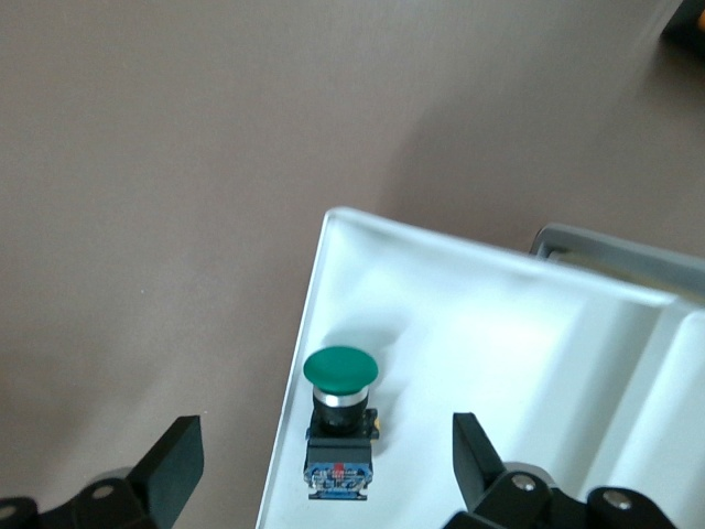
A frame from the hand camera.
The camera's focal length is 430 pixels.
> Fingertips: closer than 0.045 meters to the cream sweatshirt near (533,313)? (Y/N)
no cream sweatshirt in this image
